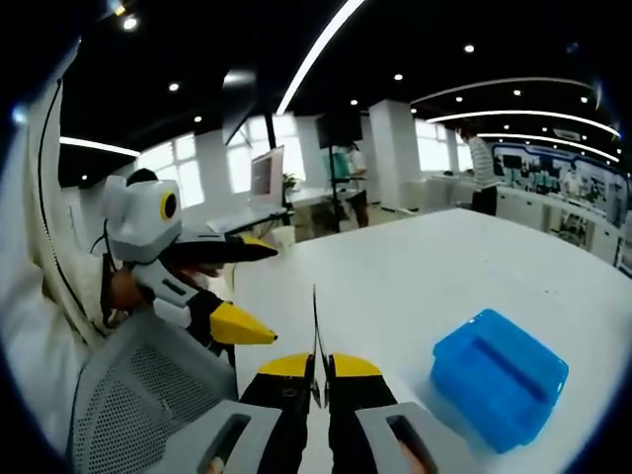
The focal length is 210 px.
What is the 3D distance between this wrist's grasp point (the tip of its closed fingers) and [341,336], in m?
0.18

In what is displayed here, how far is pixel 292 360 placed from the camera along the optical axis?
0.293 feet

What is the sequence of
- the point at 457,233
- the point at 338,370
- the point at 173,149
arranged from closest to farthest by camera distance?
1. the point at 338,370
2. the point at 457,233
3. the point at 173,149

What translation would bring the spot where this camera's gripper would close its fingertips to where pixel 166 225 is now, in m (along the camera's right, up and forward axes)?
(-0.141, 0.087, 0.026)

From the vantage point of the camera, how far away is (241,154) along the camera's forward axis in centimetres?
384.8

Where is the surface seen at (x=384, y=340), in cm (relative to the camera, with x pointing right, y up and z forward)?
(9.6, -12.4, 27.2)

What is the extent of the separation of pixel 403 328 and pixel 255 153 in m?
4.54

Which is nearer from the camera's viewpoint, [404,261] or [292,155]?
[404,261]

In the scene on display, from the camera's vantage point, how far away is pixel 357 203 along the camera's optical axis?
2.62m

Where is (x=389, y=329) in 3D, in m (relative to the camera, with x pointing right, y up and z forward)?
(0.108, -0.115, 0.290)

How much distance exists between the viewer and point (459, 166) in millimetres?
4746

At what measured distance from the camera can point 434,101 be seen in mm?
3247

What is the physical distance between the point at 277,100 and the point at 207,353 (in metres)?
4.39

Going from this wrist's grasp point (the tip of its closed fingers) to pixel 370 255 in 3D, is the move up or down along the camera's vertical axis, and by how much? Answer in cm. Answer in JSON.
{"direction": "up", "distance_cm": 5.8}

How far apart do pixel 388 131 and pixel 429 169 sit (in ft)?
6.20

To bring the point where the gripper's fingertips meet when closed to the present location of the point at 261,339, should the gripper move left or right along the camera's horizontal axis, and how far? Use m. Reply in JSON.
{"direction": "left", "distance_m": 0.043}

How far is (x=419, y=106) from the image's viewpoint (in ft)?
11.77

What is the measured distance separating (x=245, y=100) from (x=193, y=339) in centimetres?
71.9

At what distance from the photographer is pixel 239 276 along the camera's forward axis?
1.769ft

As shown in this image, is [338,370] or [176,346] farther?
[176,346]

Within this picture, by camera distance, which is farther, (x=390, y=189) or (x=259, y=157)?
(x=390, y=189)

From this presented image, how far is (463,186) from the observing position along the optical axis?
2263 millimetres

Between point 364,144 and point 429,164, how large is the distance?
184.1cm

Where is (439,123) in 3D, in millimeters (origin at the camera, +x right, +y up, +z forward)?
(3468, 3704, 4347)

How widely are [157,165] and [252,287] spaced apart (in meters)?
4.73

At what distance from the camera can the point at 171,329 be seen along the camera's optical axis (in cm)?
19.7

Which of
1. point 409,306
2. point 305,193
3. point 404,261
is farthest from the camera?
point 305,193
